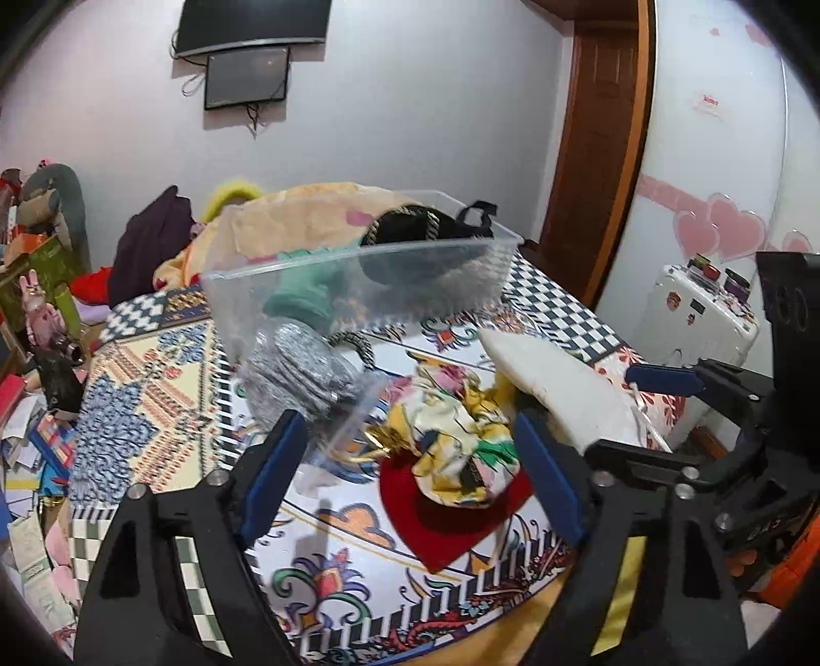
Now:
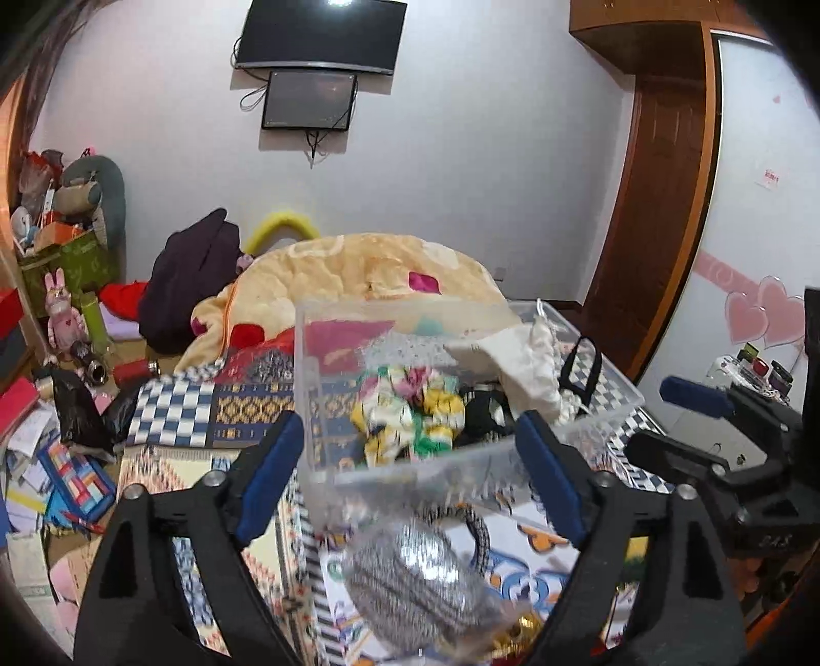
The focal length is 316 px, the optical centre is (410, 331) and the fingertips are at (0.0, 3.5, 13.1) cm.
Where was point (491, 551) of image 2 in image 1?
[377, 367]
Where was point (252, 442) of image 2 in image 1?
[191, 318]
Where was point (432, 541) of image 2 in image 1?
[305, 330]
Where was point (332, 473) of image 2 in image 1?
[224, 273]
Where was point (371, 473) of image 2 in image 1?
[251, 269]
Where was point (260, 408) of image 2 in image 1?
[199, 296]
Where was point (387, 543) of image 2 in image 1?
[270, 337]
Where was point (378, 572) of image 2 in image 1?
[262, 364]
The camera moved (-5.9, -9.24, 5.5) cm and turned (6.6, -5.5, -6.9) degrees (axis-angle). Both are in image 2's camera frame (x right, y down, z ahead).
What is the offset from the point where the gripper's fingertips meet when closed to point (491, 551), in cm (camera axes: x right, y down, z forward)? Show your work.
In image 1: (377, 367)
Lens distortion: too large to triangulate
Depth by eye ≈ 16.4 cm
Right of the camera ≈ 5.2 cm
Down from the camera ≈ 14.4 cm
Offset = (right, down, depth) - fingertips = (5.2, 14.4, 16.4) - (0.0, 3.5, 13.1) = (5.2, 10.9, 3.3) cm
Between the fingers? no
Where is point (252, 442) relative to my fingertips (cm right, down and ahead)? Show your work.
In image 1: (191, 318)
Lens distortion: too large to triangulate
Depth by eye ≈ 21.0 cm
Right of the camera ≈ -12.2 cm
Down from the camera ≈ 8.6 cm
Offset = (right, down, depth) - fingertips = (-12.2, 8.6, 21.0) - (0.0, 3.5, 13.1) = (-12.2, 5.1, 7.9) cm
Between the fingers? no
